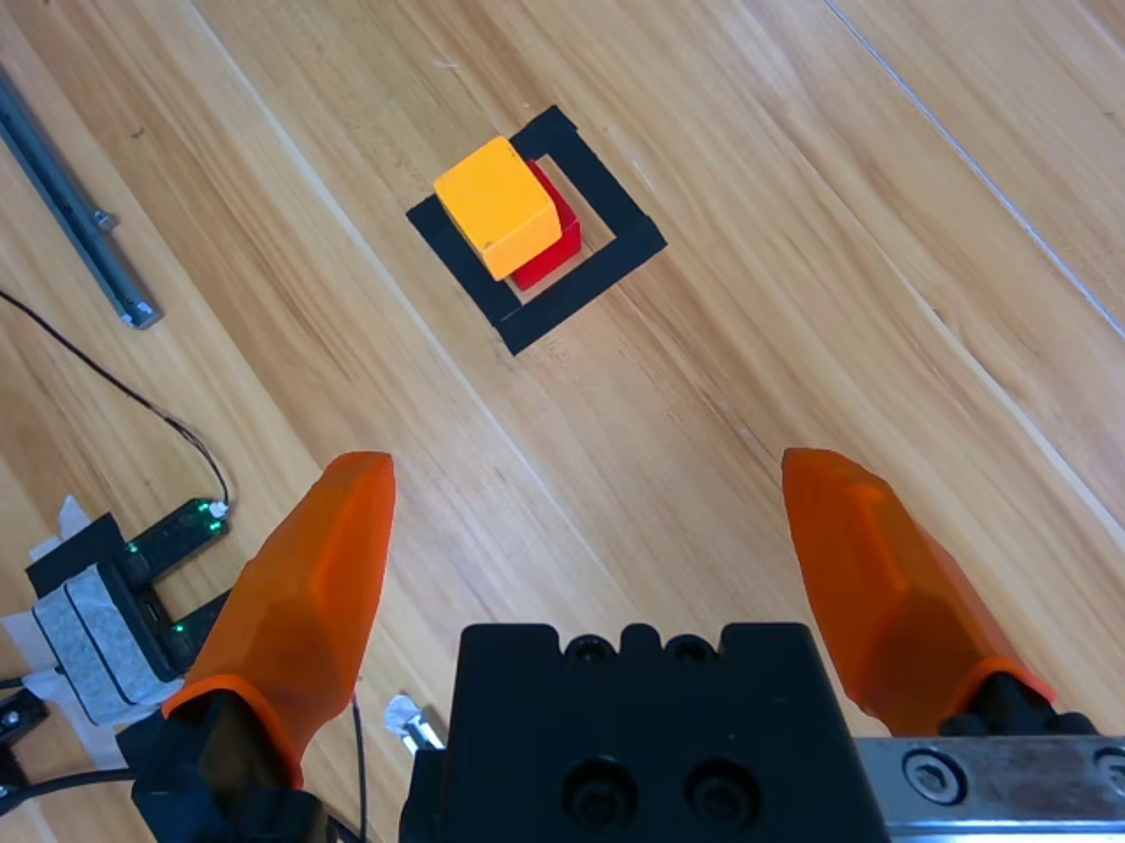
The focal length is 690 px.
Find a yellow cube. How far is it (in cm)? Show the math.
Position in the image: (494, 197)
Endpoints: (465, 158), (535, 255)
Apparent span = sqrt((535 - 465)**2 + (255 - 158)**2) = 120 px
True span ~ 5.2 cm
Distance from the camera = focal length * true span / apparent span = 690 * 5.2 / 120 = 29.9 cm
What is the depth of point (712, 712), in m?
0.073
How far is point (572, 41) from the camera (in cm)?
38.4
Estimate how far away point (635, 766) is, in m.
0.067
